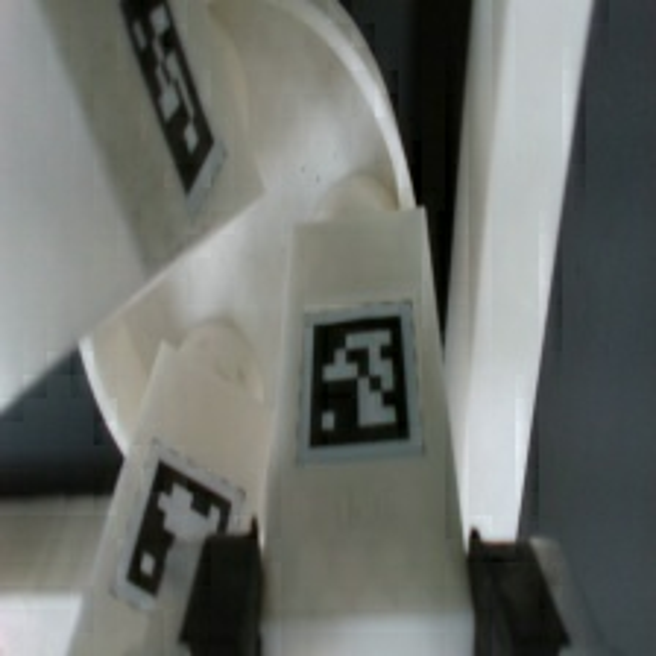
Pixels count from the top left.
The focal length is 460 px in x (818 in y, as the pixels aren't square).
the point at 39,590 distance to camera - 6.5 in
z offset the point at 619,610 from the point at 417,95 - 2.4 in
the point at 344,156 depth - 5.8 in
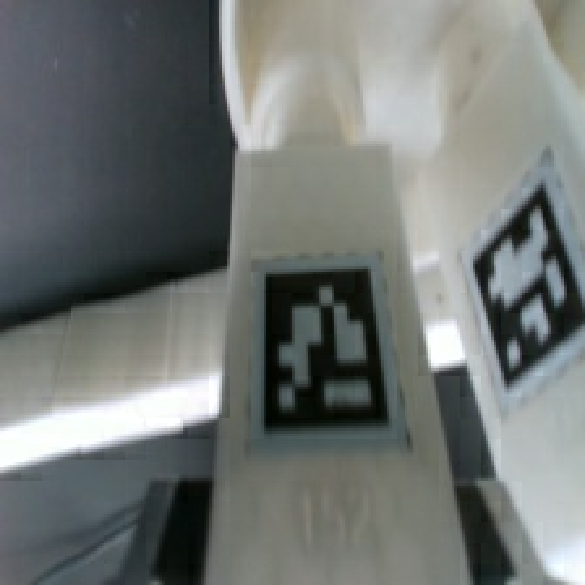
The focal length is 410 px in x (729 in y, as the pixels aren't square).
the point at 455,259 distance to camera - 4.6 in
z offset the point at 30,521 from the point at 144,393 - 5.3 in
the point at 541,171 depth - 3.9 in
